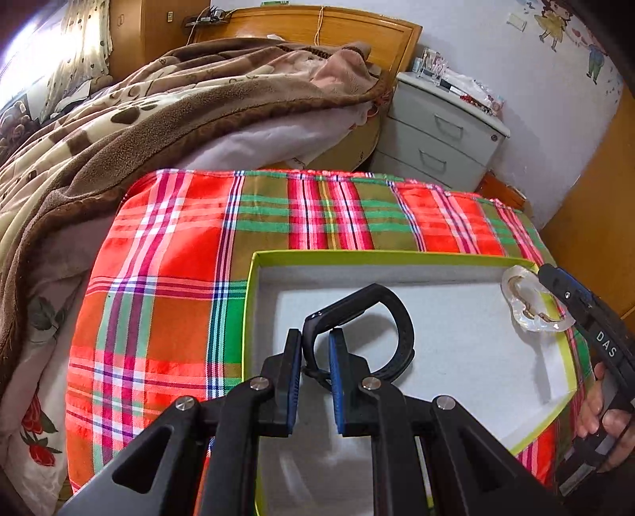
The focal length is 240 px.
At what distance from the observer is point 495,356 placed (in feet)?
0.492

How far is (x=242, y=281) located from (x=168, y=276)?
53 mm

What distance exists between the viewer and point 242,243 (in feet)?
0.564

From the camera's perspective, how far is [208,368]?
0.405 ft

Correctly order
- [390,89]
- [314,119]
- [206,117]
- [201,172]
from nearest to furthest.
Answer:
[201,172] → [206,117] → [314,119] → [390,89]

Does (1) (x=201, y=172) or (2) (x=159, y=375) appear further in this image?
(1) (x=201, y=172)

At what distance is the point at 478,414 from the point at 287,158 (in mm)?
465

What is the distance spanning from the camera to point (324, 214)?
0.660ft

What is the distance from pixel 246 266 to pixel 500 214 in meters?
0.342

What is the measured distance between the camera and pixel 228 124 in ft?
1.004

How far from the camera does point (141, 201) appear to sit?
182mm

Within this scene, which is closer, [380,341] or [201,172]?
[380,341]

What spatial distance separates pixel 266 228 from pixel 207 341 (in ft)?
0.309

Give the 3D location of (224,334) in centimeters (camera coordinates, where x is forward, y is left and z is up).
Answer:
(13.6, 5.4, -3.7)

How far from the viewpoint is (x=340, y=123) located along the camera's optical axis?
47.9 cm

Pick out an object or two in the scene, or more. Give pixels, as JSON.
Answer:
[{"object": "brown blanket", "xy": [119, 119]}, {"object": "black bracelet", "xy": [391, 318]}]

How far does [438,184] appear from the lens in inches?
29.09

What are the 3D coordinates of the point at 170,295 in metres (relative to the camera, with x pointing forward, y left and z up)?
(0.140, 0.094, -0.015)
